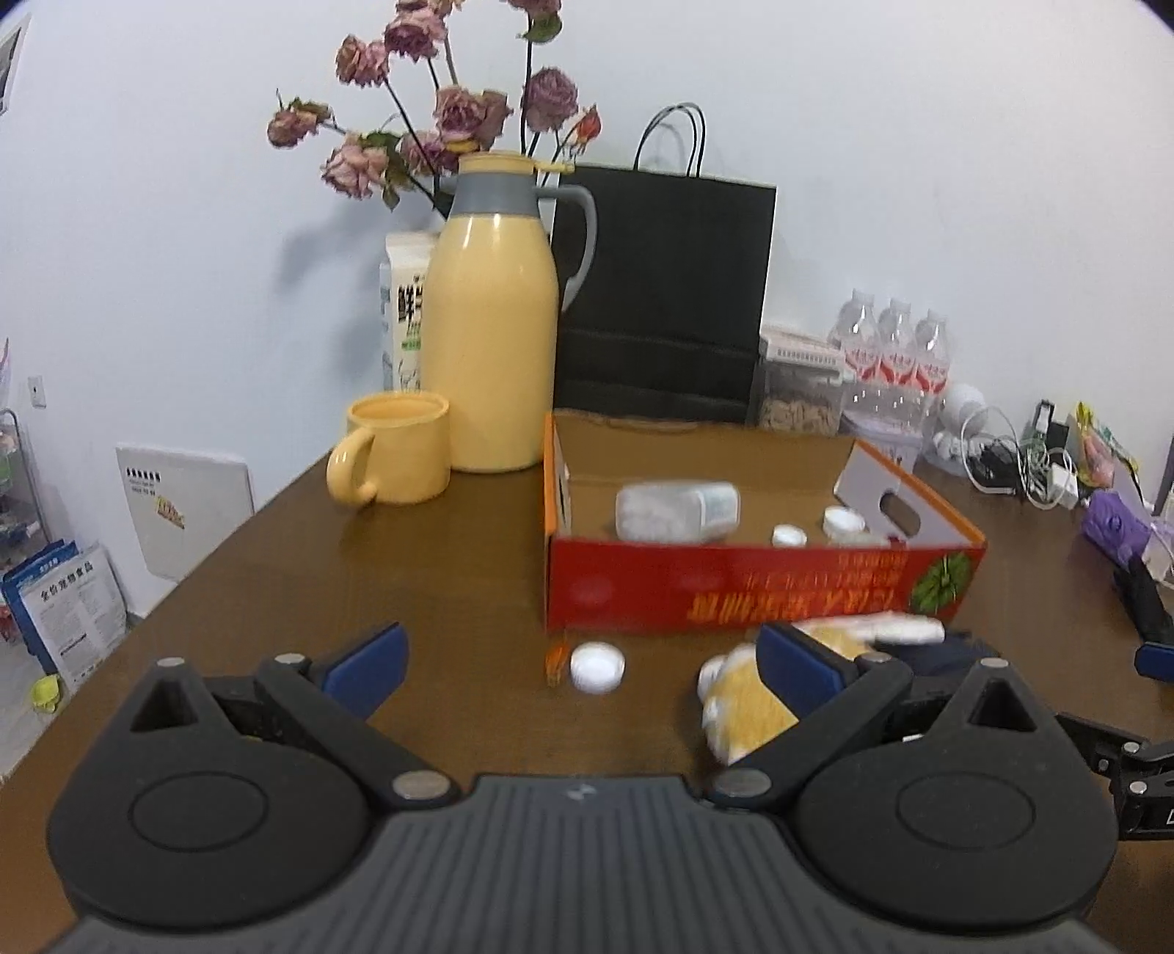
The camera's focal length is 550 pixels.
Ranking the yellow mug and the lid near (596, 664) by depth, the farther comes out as the yellow mug.
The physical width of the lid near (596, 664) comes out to 3 centimeters.
